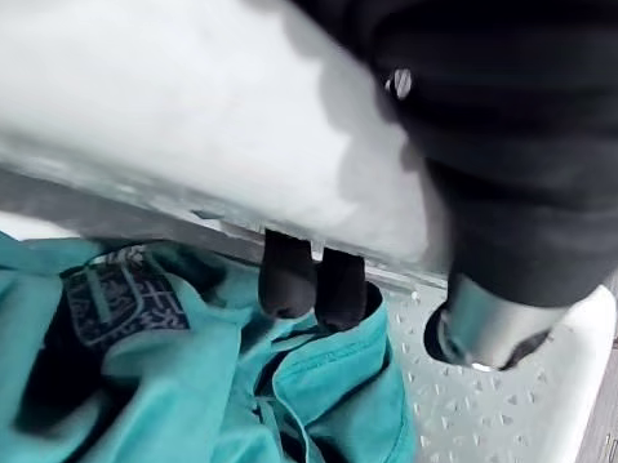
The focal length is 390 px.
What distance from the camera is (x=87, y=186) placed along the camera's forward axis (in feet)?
0.396

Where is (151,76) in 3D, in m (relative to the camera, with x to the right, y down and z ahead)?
(-0.019, -0.018, 0.049)

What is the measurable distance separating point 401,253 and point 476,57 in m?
0.045

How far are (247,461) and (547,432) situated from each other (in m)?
0.140

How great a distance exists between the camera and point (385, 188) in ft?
0.226

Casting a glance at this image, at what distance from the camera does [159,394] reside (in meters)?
0.107

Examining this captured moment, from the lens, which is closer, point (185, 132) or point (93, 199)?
point (185, 132)

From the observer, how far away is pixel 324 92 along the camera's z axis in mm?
57

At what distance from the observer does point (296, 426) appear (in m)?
0.189

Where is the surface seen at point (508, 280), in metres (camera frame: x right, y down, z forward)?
(0.035, 0.009, 0.065)

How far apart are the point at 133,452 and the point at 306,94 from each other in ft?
0.325

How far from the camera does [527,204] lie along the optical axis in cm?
5.5

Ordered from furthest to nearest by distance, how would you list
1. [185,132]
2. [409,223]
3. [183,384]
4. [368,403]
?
[368,403]
[183,384]
[409,223]
[185,132]

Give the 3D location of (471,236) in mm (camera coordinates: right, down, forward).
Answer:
(28, 1, 66)

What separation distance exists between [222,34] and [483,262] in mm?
53

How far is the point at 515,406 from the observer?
0.608 feet

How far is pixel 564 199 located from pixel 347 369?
0.540 ft

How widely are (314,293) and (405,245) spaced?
39 mm

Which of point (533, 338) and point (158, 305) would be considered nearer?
point (533, 338)

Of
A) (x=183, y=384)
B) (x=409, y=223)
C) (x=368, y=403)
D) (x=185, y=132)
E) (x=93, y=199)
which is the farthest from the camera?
(x=368, y=403)

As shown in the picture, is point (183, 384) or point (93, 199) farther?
point (93, 199)

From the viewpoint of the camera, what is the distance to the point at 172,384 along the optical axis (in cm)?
11.1

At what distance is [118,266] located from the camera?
5.81 inches
